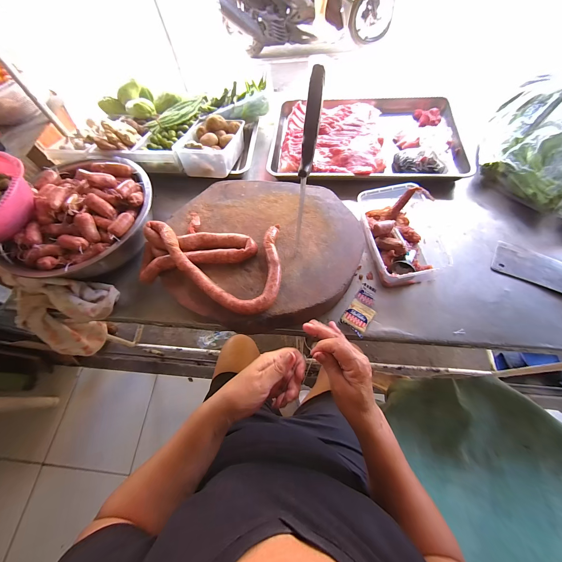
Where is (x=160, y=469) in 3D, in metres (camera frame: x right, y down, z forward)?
(-0.150, 0.233, 0.305)

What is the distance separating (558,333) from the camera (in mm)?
519

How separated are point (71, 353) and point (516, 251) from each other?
1.222 m

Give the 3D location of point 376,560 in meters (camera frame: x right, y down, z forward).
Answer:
(0.082, 0.240, 0.211)

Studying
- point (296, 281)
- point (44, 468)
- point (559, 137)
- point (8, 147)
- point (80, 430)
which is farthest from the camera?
point (80, 430)

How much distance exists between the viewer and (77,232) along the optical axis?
59.7 centimetres

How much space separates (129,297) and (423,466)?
33.01 inches

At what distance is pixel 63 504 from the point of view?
1091mm

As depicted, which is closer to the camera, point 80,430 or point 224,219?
point 224,219

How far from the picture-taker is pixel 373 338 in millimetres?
558

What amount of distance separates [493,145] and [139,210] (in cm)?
98.6

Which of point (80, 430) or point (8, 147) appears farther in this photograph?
point (80, 430)

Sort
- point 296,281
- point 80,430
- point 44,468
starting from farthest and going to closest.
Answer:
point 80,430, point 44,468, point 296,281

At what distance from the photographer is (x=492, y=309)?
549 millimetres

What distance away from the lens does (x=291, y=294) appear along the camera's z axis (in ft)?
1.654

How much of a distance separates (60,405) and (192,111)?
4.704 ft

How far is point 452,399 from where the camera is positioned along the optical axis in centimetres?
59.2

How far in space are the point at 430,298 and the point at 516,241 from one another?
27.4cm

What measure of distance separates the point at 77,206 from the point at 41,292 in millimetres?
223

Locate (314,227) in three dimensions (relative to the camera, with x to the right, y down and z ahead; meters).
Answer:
(0.081, -0.127, 0.582)

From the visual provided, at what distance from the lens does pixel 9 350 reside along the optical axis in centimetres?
111.3

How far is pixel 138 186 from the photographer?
635 millimetres

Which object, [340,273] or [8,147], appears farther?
[8,147]
